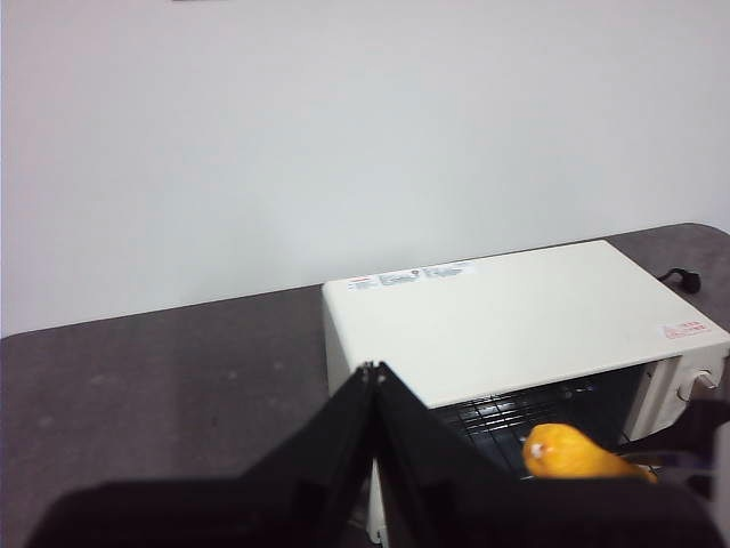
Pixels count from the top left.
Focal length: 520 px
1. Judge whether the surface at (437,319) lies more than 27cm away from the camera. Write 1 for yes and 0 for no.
1
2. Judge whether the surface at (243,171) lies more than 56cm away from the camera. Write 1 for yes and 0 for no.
1
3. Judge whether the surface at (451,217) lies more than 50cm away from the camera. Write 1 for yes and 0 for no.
1
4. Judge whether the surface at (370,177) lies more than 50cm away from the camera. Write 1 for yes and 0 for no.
1
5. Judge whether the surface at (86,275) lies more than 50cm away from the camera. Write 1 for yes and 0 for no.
1
